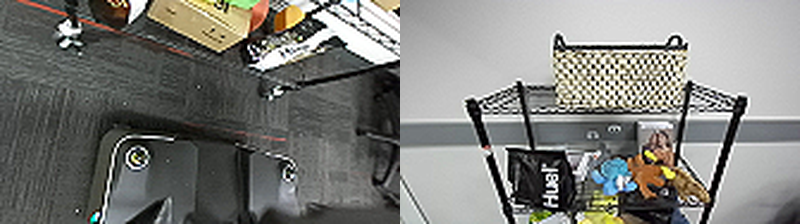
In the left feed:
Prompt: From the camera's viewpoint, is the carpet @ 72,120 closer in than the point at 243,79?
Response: yes

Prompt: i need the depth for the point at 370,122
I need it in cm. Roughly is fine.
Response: approximately 165 cm

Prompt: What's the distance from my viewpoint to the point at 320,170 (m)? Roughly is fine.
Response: approximately 1.32 m

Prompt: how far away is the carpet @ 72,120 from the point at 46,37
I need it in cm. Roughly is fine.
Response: approximately 27 cm

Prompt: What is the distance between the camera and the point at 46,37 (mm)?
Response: approximately 669 mm

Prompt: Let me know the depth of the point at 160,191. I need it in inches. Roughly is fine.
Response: approximately 21 in

